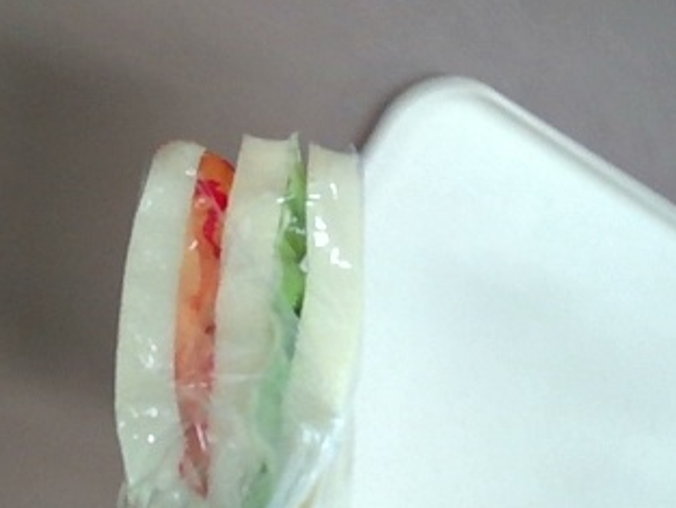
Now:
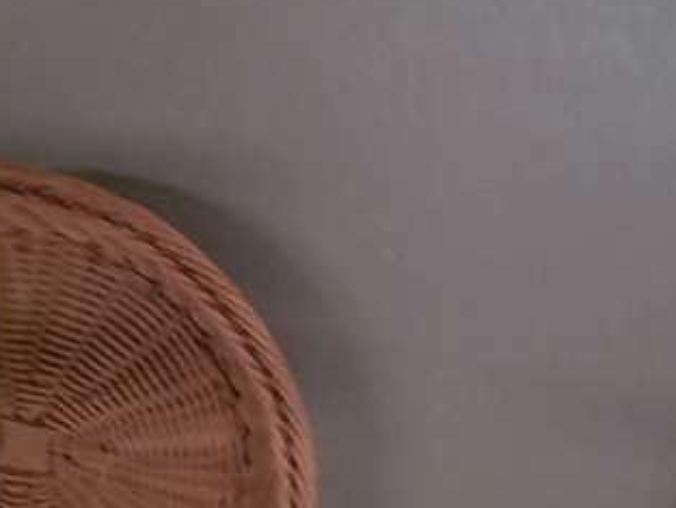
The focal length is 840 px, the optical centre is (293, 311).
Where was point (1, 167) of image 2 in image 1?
out of view
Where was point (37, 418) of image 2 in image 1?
out of view
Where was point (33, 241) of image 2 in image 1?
out of view
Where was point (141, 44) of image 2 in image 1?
out of view
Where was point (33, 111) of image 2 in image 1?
out of view
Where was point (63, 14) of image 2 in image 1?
out of view
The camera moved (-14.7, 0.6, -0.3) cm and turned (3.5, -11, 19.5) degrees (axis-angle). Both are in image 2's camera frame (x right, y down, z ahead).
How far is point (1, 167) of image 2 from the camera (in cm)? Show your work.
In image 1: out of view, so can't triangulate
Depth by eye ~ 35.6 cm
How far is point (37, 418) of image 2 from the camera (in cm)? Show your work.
In image 1: out of view, so can't triangulate
Depth by eye ~ 42.8 cm
